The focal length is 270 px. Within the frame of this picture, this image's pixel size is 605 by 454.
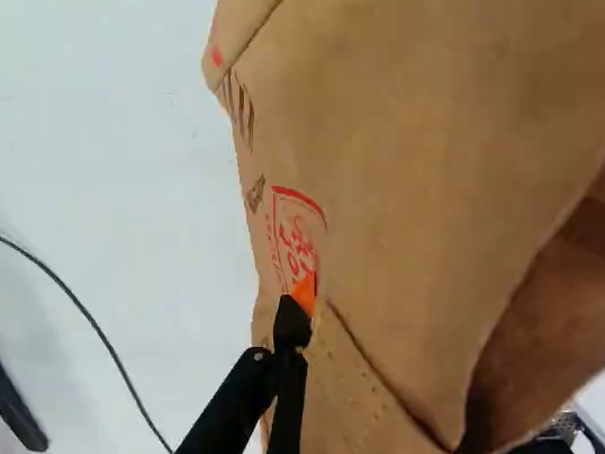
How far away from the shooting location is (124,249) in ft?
2.389

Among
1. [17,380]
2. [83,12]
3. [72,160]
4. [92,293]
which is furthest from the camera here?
[17,380]

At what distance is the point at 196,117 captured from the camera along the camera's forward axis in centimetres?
61.3

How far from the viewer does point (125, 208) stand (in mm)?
692

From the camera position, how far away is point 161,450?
1.001 m

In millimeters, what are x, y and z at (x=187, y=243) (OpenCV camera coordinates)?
(-296, 45, 712)

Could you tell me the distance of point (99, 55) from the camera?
587 mm

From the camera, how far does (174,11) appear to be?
1.815 feet

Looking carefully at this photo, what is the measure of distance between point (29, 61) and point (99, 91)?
0.157m

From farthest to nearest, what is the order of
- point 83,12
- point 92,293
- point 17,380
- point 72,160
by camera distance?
point 17,380
point 92,293
point 72,160
point 83,12

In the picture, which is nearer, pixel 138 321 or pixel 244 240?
pixel 244 240

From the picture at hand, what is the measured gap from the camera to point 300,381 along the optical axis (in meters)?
0.108

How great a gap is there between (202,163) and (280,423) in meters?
0.630

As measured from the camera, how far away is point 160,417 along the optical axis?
3.082ft

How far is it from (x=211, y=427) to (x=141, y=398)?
3.609ft

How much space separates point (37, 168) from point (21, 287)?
37.5 centimetres

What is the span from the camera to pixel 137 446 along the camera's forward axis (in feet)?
3.289

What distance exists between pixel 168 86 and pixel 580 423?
1018mm

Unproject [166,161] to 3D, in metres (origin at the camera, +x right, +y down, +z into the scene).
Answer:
(-0.310, -0.149, 0.647)

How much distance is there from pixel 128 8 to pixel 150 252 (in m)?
0.526

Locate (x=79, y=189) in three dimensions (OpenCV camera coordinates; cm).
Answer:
(-53.9, -8.9, 68.4)

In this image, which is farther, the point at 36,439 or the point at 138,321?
the point at 36,439

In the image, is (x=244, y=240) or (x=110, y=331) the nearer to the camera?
(x=244, y=240)
